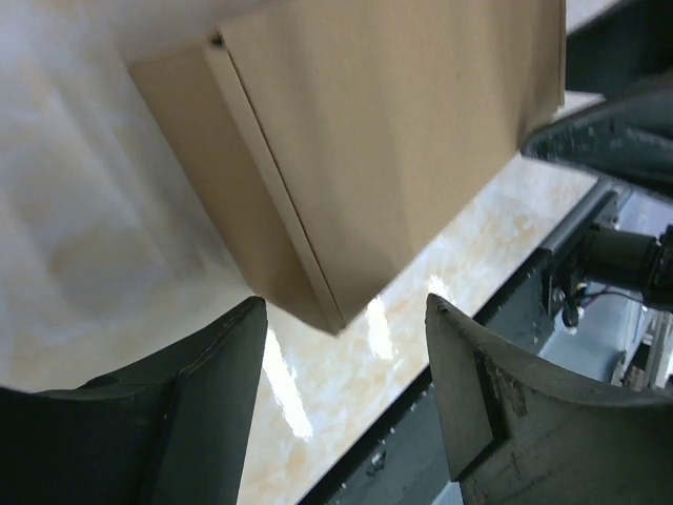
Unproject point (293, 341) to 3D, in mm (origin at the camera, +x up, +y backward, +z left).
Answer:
(-41, -193, 22)

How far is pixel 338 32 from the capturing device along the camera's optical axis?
0.104 meters

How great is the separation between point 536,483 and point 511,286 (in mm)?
323

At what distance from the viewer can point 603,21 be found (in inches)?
8.02

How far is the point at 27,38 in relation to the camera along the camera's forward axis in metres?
0.102

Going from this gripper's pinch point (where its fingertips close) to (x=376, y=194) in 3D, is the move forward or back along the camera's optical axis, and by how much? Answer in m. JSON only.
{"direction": "back", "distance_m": 0.020}

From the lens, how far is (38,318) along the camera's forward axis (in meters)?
0.118

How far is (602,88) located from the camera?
0.742 feet

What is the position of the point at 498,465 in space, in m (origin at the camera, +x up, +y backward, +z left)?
(-0.040, -0.077, -0.030)

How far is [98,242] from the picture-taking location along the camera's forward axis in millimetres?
125

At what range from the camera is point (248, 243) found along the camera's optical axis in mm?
136

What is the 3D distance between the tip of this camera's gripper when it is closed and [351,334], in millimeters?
77

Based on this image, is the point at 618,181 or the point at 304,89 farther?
the point at 618,181

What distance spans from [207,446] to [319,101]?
3.38 inches

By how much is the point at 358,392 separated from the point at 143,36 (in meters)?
0.200

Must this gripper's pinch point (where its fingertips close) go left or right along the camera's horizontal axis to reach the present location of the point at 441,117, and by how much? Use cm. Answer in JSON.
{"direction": "right", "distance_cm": 3.4}

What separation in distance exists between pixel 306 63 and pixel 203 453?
3.62 inches

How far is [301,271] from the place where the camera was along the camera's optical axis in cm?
11.8

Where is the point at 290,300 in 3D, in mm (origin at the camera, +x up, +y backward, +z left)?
(-16, -138, 17)

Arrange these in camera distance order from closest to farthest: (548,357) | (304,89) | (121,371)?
(121,371) < (304,89) < (548,357)

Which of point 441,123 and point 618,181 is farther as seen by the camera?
point 618,181

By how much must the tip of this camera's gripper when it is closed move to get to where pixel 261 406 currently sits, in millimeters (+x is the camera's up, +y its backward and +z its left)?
(-51, -39, 38)

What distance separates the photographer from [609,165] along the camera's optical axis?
0.180 metres

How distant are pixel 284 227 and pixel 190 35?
0.073m

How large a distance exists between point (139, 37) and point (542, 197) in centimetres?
34.1

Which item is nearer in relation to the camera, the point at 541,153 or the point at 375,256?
the point at 375,256

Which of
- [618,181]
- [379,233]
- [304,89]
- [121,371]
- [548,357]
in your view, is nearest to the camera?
[121,371]
